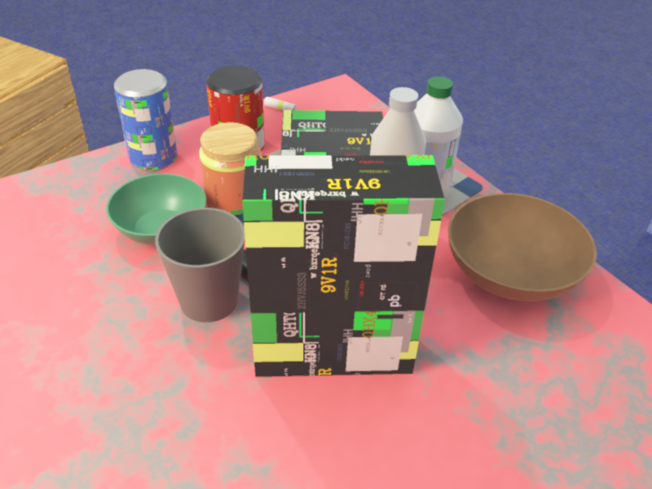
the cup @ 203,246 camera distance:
74.9 centimetres
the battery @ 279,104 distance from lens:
104.4 centimetres
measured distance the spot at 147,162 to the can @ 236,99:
15.0 centimetres
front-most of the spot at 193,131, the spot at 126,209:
the spot at 126,209
